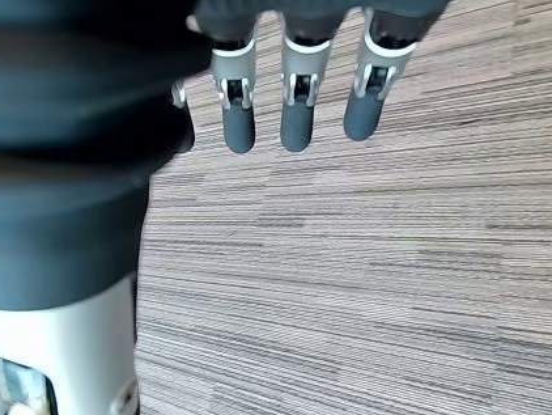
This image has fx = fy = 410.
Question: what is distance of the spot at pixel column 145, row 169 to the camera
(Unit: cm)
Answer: 6.1

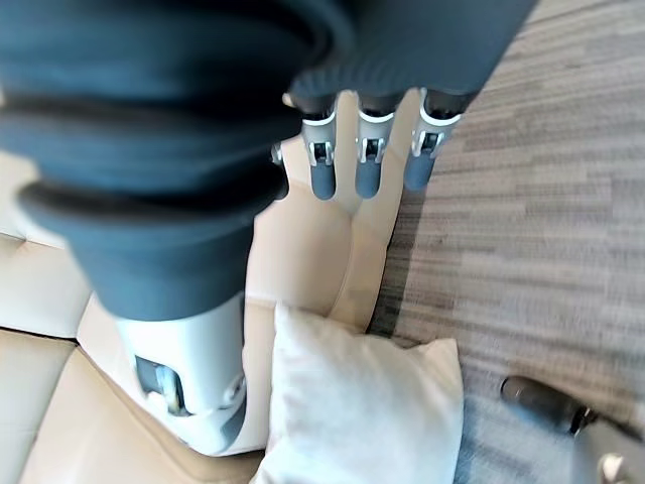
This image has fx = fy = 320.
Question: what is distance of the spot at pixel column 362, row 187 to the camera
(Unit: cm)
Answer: 19.0

